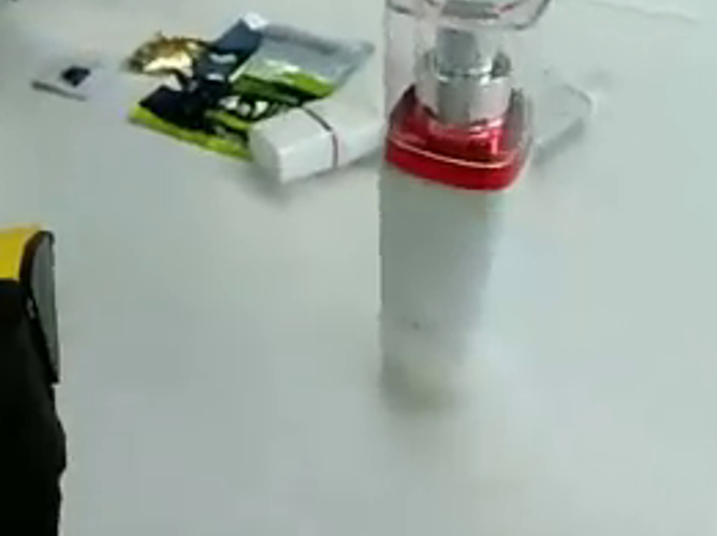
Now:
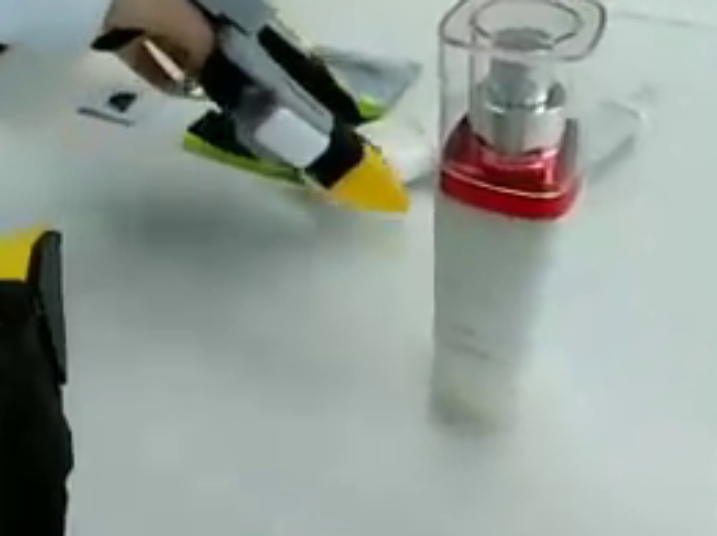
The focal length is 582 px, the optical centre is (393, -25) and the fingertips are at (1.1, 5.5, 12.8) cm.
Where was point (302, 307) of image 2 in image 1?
[254, 285]
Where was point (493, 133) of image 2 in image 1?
[438, 102]
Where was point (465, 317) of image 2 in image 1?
[411, 290]
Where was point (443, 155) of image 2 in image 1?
[389, 125]
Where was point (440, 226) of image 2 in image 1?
[386, 199]
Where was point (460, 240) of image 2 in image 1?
[404, 211]
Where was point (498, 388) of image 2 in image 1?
[445, 363]
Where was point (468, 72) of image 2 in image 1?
[414, 41]
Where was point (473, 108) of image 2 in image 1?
[420, 78]
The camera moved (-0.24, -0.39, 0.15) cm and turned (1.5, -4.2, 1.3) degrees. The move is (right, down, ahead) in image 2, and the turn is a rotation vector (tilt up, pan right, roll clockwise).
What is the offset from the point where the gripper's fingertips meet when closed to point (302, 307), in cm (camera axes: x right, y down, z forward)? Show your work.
Same point in image 1: (254, 285)
Lens distortion: too large to triangulate
Estimated depth ≈ 23.9 cm
Right of the camera ≈ -4.3 cm
Down from the camera ≈ 15.6 cm
Offset = (right, down, depth) - fingertips = (-4.3, 15.6, 23.9) - (1.1, 5.5, 12.8) = (-5.4, 10.1, 11.1) cm
Is that point where the fingertips would close? no
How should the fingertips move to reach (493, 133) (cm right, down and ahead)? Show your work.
Same point in image 1: (438, 102)
Lens distortion: too large to triangulate
Estimated depth ≈ 14.1 cm
Right of the camera ≈ 2.5 cm
Down from the camera ≈ 4.0 cm
Offset = (right, down, depth) - fingertips = (2.5, 4.0, 14.1) - (1.1, 5.5, 12.8) = (1.4, -1.5, 1.3) cm
Is that point where the fingertips would close? maybe
